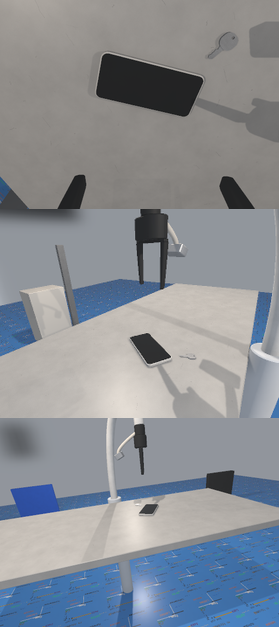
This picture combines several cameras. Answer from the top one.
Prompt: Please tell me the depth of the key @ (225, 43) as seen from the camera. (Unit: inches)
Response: 9.9 in

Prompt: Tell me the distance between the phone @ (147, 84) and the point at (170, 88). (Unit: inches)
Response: 1.4 in

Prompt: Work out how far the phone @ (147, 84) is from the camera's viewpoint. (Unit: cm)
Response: 27.6 cm

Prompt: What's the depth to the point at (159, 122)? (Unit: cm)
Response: 32.0 cm

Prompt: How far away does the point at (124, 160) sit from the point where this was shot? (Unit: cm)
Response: 36.3 cm

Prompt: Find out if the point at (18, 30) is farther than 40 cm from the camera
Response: no

